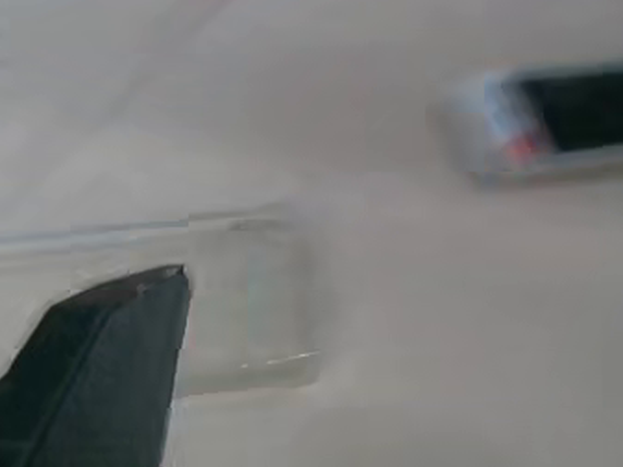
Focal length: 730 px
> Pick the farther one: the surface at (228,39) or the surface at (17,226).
surface at (228,39)
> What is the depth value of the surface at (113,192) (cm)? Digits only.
23.2
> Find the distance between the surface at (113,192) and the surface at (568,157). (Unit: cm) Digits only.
14.6
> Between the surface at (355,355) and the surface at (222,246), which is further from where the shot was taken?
surface at (222,246)
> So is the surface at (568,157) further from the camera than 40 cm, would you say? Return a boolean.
False
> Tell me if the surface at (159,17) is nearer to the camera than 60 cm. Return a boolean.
True
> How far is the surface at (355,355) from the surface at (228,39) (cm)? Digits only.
16.6
